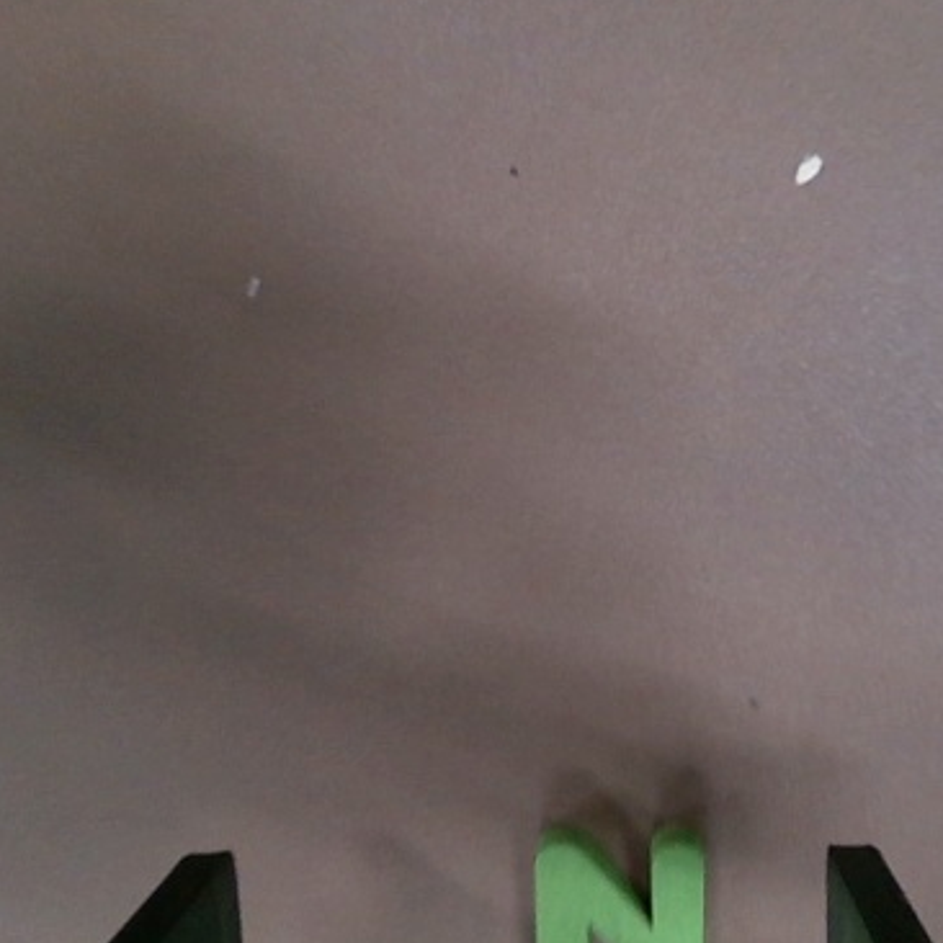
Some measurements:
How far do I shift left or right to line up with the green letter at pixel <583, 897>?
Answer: Right: 0.3 inches
